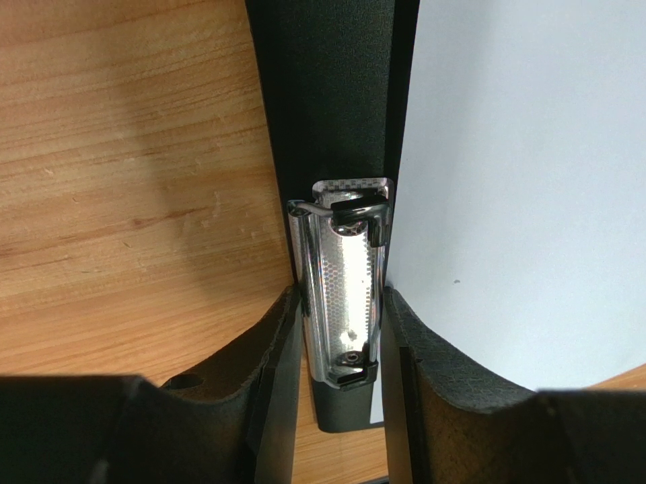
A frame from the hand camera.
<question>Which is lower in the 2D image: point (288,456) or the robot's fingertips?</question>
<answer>point (288,456)</answer>
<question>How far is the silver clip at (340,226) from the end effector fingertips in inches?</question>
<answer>1.3</answer>
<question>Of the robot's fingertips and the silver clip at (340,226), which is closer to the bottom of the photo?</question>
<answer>the robot's fingertips</answer>
